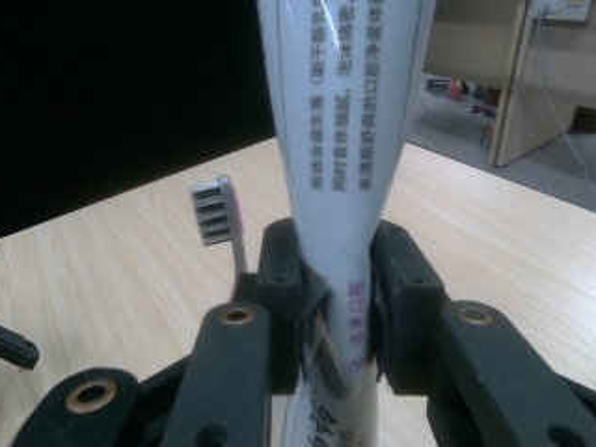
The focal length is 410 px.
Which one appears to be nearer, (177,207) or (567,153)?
(177,207)

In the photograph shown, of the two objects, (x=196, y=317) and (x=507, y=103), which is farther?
(x=507, y=103)

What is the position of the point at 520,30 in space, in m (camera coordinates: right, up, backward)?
(0.867, 0.751, -1.575)

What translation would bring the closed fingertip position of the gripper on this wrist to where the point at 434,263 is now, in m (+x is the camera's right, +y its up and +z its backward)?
(0.120, -0.031, -0.268)

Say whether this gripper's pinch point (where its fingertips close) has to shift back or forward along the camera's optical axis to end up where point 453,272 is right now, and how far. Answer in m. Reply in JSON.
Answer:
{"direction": "forward", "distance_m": 0.255}

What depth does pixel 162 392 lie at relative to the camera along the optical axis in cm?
6.4

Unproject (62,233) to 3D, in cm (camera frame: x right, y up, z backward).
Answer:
(-28.0, -1.2, -47.5)

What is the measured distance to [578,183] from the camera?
173.1cm

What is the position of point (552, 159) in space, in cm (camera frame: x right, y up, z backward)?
(120.2, 30.4, -191.6)

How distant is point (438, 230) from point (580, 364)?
17.3 cm

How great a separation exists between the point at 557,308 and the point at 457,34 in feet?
6.148

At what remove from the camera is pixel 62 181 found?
1.879 ft

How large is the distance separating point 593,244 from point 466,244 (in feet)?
0.375

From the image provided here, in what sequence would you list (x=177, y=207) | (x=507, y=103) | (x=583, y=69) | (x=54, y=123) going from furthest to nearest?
(x=507, y=103)
(x=583, y=69)
(x=54, y=123)
(x=177, y=207)

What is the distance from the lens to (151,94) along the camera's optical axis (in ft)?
1.977

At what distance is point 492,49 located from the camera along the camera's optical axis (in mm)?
1734

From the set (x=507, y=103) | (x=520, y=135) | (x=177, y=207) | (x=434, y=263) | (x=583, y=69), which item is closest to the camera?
(x=434, y=263)

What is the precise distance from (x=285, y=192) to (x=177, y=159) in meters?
0.237

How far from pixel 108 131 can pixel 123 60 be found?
10.2 centimetres

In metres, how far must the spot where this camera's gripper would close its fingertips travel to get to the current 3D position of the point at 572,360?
0.271

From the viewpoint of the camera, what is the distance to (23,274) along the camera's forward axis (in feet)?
1.379

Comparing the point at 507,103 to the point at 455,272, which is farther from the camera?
the point at 507,103

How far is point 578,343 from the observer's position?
297 mm

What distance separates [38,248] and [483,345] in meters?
0.512

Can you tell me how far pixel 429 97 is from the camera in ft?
8.874

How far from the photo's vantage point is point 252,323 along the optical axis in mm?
66

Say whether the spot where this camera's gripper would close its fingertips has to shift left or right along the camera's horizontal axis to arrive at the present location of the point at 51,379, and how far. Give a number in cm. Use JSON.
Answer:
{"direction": "left", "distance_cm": 20.1}
